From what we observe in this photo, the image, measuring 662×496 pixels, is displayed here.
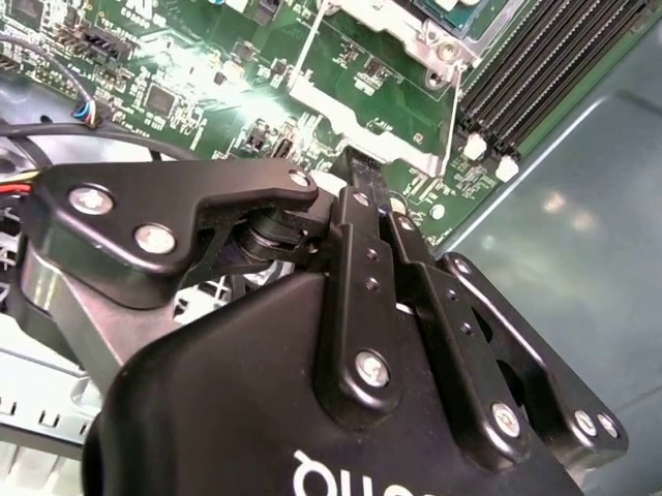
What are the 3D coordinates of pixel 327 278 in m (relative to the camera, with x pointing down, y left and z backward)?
(0.007, 0.000, -0.093)

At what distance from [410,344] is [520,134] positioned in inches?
5.73

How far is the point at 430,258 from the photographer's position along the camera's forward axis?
0.122m

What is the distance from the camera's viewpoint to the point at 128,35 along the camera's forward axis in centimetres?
17.0

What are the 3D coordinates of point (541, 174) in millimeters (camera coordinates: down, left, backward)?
(-34, -99, -190)

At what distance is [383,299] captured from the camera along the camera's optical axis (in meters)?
0.087

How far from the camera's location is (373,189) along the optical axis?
0.148 meters

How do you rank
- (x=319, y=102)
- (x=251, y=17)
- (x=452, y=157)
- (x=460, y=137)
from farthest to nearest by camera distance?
(x=452, y=157), (x=460, y=137), (x=251, y=17), (x=319, y=102)

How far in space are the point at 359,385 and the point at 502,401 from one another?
0.104ft

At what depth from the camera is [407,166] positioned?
0.205 m

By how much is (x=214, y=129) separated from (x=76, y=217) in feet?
0.454

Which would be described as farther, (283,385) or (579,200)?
(579,200)

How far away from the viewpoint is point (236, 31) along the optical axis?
0.169 m

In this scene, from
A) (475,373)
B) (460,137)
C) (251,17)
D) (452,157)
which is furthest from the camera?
(452,157)

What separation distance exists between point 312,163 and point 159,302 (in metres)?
0.143

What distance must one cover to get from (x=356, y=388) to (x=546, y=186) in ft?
0.527

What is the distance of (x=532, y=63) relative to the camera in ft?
0.571

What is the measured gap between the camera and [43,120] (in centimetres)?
19.9

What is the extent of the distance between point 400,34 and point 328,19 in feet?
0.100

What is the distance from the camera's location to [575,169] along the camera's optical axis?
0.567 ft

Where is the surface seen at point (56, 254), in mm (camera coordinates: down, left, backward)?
(1, 45, -67)

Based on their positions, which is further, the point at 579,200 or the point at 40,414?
the point at 40,414

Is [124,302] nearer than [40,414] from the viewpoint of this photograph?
Yes
